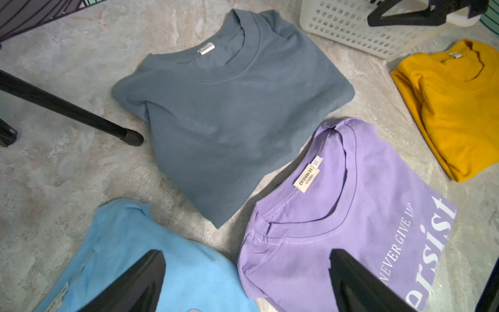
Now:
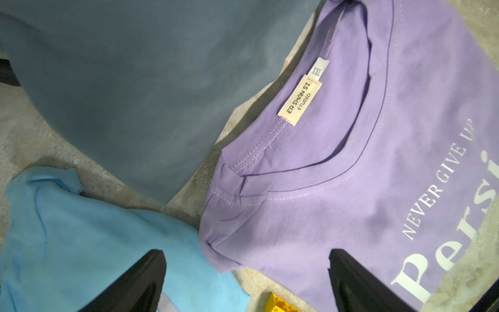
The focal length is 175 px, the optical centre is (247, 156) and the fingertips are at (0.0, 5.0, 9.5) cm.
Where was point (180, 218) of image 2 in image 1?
[219, 251]
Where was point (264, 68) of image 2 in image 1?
[290, 153]
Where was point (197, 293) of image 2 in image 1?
out of view
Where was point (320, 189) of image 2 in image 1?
[320, 239]
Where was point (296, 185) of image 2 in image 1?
[304, 234]
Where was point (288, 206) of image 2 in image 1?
[299, 249]
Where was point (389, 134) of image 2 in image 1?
[362, 206]
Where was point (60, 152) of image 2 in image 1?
[140, 190]
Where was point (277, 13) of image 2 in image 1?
[298, 127]
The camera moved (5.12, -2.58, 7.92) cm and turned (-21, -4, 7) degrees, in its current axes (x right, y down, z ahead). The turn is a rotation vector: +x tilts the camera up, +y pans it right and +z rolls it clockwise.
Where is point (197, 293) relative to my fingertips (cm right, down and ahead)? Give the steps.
In image 1: out of view, so can't triangulate
Estimated depth ≈ 14.4 cm
Right of the camera ≈ -4.1 cm
Down from the camera ≈ 10.6 cm
From the fingertips = (right, down, depth) - fingertips = (-4.1, 10.6, 14.4) - (0.0, 5.0, 9.5) = (-4.1, 5.6, 4.9) cm
Between the fingers? no
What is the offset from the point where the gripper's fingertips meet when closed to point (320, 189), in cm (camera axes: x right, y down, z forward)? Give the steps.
In image 1: (320, 239)
Lens distortion: small, but non-square pixels can throw off triangulation
Estimated depth ≈ 14.7 cm
Right of the camera ≈ 6.1 cm
Down from the camera ≈ 2.6 cm
From the fingertips = (right, down, depth) - fingertips = (6.1, 2.6, 14.7) - (0.0, 5.0, 9.5) = (6.1, -2.4, 5.2) cm
Between the fingers? no
